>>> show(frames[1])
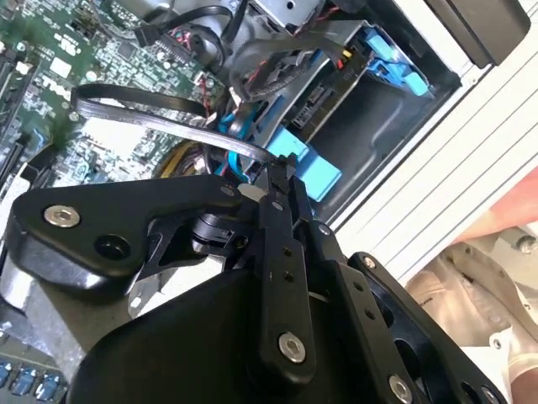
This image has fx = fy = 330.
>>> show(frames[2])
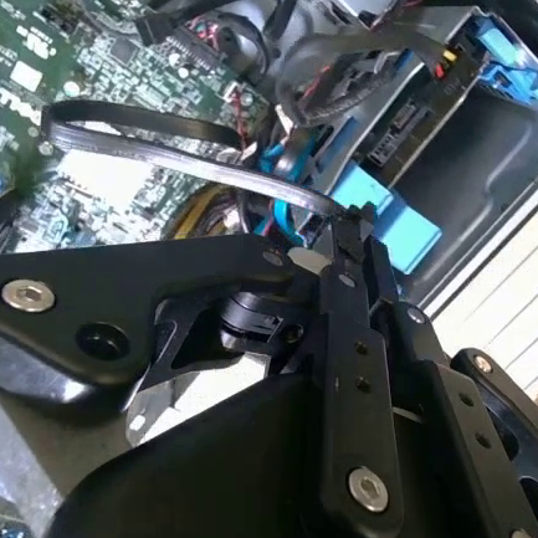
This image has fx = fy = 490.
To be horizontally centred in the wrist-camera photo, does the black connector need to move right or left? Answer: right
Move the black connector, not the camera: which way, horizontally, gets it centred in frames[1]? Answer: right
